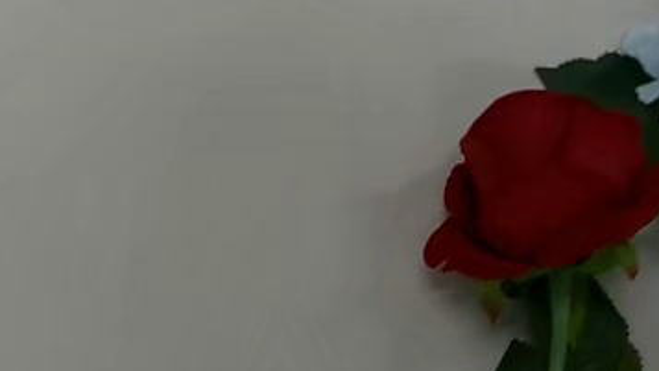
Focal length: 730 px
Does a 0.1 m opening suffice to grasp the red flower located at 527,181 across its width? (Y/N)
Answer:
Y
